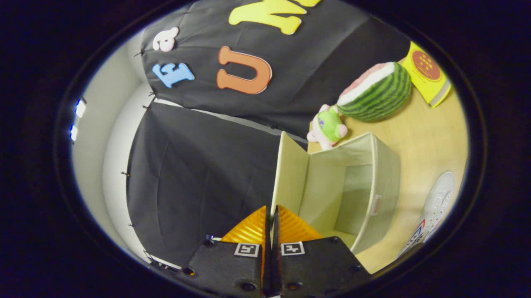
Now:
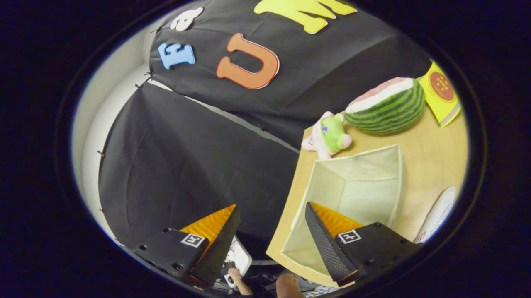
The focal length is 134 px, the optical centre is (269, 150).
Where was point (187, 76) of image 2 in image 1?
[190, 91]
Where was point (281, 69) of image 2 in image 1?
[274, 73]
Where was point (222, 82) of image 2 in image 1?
[225, 92]
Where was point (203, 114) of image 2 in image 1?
[214, 123]
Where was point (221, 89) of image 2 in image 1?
[226, 98]
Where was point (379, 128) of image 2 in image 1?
[369, 116]
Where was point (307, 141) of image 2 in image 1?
[311, 134]
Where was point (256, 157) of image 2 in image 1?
[271, 154]
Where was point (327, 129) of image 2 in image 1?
[323, 123]
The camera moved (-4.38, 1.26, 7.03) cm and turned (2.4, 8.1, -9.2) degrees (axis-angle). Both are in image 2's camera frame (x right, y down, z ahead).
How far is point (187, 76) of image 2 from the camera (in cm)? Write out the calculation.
Same point in image 1: (190, 91)
Lens distortion: too large to triangulate
Estimated depth: about 63.4 cm
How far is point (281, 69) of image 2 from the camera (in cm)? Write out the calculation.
Same point in image 1: (274, 73)
Lens distortion: too large to triangulate
Estimated depth: about 49.0 cm
